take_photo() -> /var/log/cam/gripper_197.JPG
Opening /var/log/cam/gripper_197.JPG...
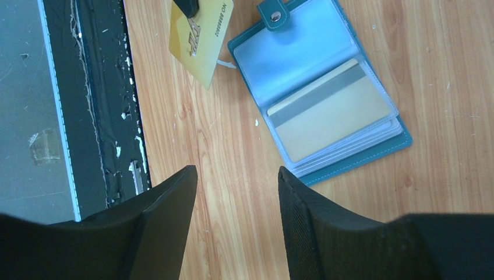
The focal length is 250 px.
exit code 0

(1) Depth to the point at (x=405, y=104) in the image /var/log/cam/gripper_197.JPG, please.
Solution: Approximately 206 millimetres.
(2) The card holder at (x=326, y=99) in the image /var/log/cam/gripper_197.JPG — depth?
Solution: About 209 millimetres.
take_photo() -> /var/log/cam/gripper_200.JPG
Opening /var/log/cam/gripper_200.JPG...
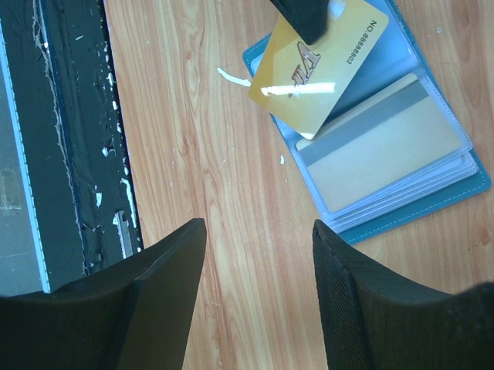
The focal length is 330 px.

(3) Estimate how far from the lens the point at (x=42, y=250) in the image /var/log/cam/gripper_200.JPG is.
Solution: Estimated at 343 millimetres.
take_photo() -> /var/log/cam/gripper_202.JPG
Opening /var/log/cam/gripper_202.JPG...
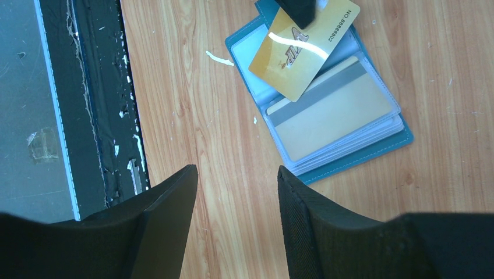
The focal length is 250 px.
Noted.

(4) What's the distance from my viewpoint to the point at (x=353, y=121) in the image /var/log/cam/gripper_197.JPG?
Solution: About 199 millimetres from the camera.
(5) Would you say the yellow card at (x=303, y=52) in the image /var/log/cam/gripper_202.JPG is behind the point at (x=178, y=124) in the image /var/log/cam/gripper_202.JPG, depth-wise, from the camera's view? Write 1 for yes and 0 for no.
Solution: 0
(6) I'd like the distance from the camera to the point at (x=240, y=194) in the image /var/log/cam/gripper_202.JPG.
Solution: The point at (x=240, y=194) in the image /var/log/cam/gripper_202.JPG sits about 255 millimetres away.
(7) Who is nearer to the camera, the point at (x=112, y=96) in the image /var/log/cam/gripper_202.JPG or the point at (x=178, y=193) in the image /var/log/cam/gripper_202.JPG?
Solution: The point at (x=178, y=193) in the image /var/log/cam/gripper_202.JPG, I think.
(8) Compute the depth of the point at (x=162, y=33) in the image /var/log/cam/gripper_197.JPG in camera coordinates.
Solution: 274 millimetres or so.
